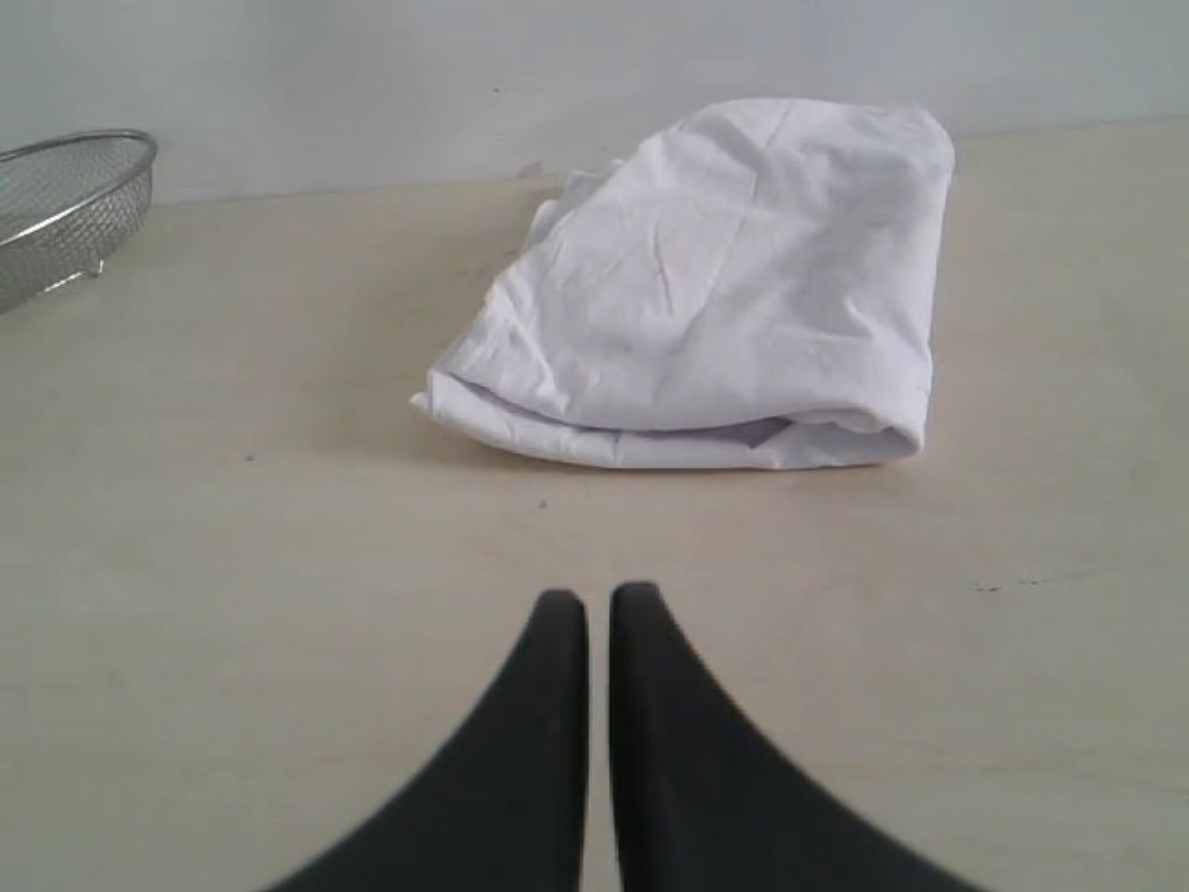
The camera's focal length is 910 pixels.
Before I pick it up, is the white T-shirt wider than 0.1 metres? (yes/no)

yes

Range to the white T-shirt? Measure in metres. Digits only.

0.433

